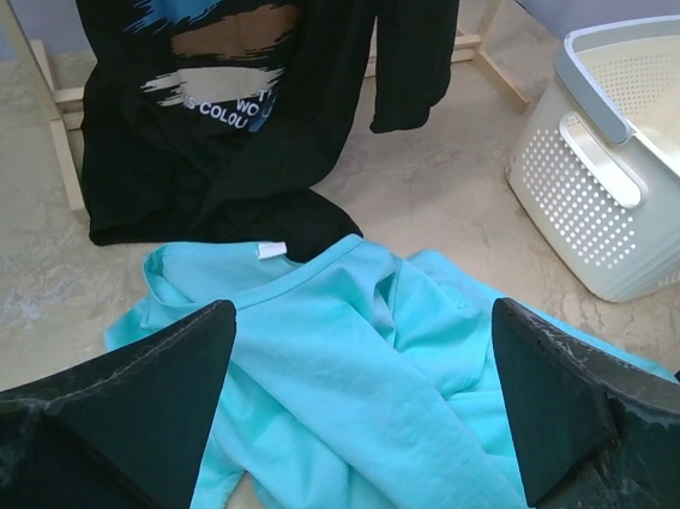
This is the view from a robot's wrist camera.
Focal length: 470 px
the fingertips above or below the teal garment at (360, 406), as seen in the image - above
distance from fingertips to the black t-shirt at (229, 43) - 38.4 cm
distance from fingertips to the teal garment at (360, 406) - 24.2 cm
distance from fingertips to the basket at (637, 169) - 37.2 cm
